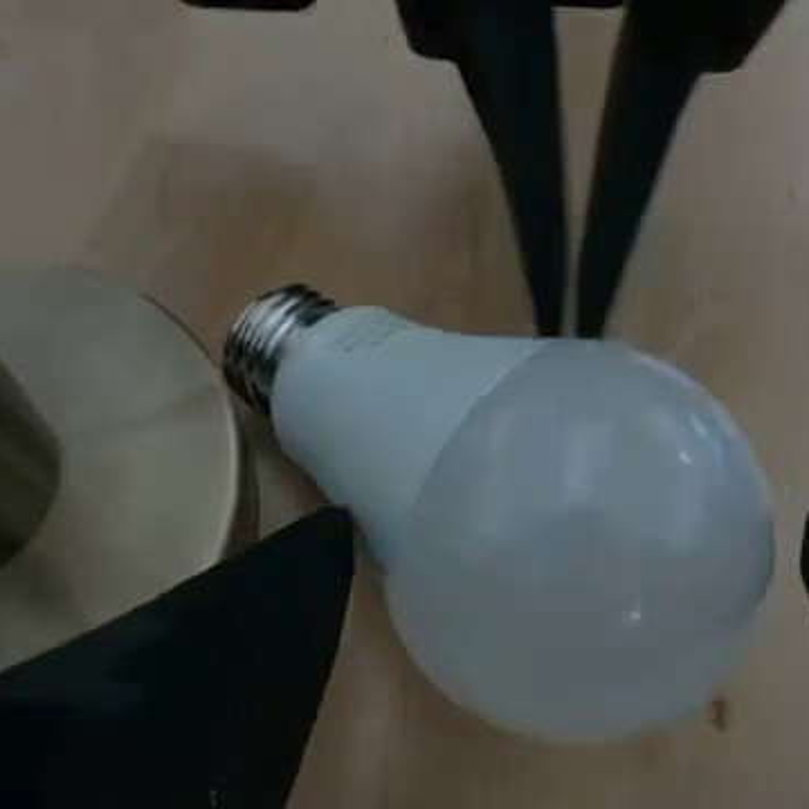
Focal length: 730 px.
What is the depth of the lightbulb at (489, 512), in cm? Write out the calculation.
Physical size ≈ 5.4 cm
Endpoints: (456, 700), (521, 340)
Apparent size = sqrt((521 - 456)^2 + (700 - 340)^2) = 366 px
Depth = focal length * physical size / apparent size = 730 * 5.4 / 366 = 10.8 cm
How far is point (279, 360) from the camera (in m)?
0.13
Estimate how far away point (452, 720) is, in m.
0.13
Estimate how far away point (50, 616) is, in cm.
11.5
